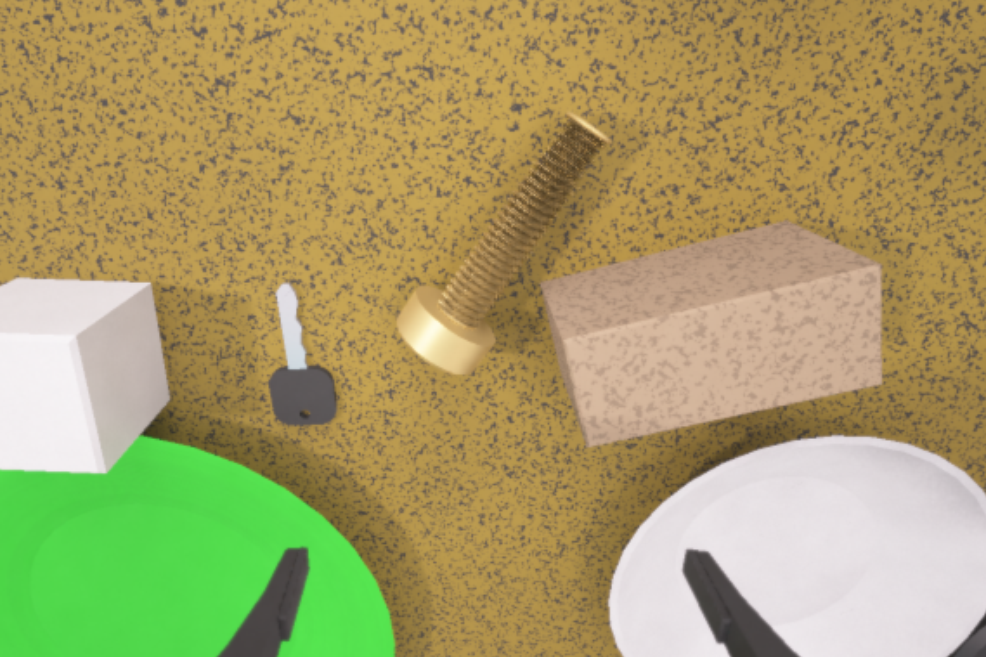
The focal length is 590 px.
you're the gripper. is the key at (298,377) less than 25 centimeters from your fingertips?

Yep.

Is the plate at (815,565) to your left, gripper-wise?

Nope.

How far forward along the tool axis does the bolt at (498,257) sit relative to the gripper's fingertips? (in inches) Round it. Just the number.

3

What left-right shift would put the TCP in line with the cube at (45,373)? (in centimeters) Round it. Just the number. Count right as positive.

-12

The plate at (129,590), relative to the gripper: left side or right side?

left

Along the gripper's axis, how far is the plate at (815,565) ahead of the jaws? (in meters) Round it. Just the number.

0.10

